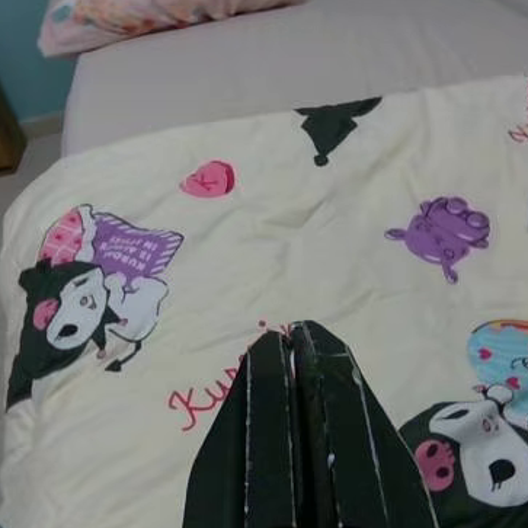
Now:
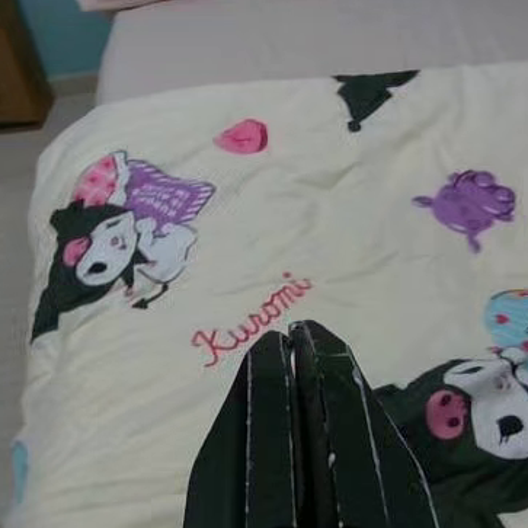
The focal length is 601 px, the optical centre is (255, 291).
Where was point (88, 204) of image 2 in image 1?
[55, 262]
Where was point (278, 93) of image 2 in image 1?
[242, 131]
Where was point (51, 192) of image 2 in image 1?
[18, 252]
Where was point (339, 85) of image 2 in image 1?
[303, 118]
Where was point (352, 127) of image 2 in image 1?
[319, 161]
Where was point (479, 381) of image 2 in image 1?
[465, 426]
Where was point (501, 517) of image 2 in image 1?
out of view
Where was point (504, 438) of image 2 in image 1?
[496, 485]
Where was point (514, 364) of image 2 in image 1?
[500, 403]
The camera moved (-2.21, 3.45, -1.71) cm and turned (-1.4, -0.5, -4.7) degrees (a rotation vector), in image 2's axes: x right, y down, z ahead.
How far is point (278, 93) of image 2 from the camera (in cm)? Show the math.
Match in image 1: (242, 131)
Lens distortion: small
Corrected for the turn = (242, 131) rotated by (1.4, 0.5, 4.7) degrees = (261, 115)
Disparity in y = 115 - 93 = 22 px
Pixels from centre = 115 - 291 = -176 px
Depth = (focal length * move down - pixels from centre * move ahead) / disparity = (601 * 3.45 - (-176) * (-1.71)) / 22 = (2073.45 - 300.96) / 22 = 1772.49 / 22 = 80.6 cm
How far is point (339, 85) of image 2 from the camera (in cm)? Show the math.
Match in image 1: (303, 118)
Lens distortion: small
Corrected for the turn = (303, 118) rotated by (1.4, 0.5, 4.7) degrees = (323, 107)
Disparity in y = 107 - 85 = 22 px
Pixels from centre = 107 - 291 = -184 px
Depth = (focal length * move down - pixels from centre * move ahead) / disparity = (601 * 3.45 - (-184) * (-1.71)) / 22 = (2073.45 - 314.64) / 22 = 1758.81 / 22 = 79.9 cm
